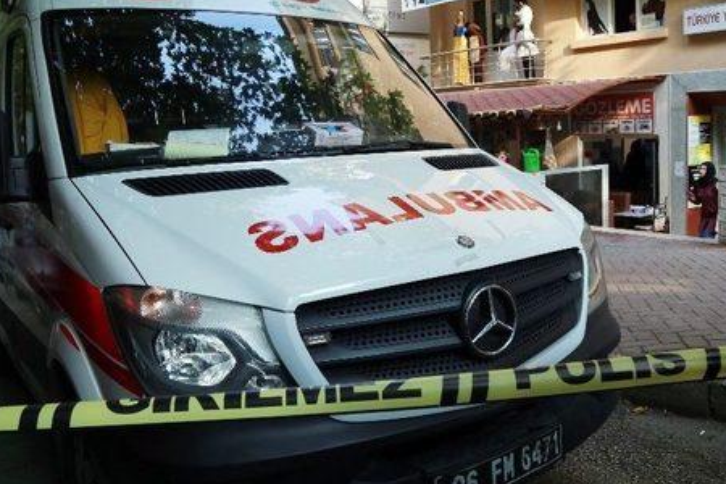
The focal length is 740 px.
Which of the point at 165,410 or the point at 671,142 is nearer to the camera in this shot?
the point at 165,410

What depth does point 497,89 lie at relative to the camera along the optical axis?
51.2 feet

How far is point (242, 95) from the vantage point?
321 cm

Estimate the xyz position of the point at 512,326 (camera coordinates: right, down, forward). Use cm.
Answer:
(49, 28, 242)

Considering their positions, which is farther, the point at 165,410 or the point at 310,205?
the point at 310,205

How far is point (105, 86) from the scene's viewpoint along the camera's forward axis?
3.07 metres

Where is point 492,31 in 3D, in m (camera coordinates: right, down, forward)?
(3.01, -4.89, 16.77)

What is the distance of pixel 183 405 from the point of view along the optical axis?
1.97 m

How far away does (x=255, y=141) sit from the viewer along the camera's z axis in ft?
10.0

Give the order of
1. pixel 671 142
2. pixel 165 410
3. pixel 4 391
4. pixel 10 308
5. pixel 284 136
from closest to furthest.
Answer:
1. pixel 165 410
2. pixel 284 136
3. pixel 10 308
4. pixel 4 391
5. pixel 671 142

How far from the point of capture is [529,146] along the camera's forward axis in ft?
51.6

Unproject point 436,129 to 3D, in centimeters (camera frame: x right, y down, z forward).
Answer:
(36, -55, 360)

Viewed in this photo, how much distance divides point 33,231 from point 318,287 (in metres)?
1.47

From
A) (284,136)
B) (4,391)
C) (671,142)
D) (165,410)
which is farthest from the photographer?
(671,142)

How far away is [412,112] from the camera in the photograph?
144 inches

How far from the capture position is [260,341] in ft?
7.04

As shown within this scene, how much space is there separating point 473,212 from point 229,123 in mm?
1108

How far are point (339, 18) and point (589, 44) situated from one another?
11350mm

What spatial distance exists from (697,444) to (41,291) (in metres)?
3.07

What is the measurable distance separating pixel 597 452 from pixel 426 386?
1.91 m

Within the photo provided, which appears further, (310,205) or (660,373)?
(310,205)

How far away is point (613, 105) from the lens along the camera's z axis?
13.9m

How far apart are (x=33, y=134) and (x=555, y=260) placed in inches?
84.9
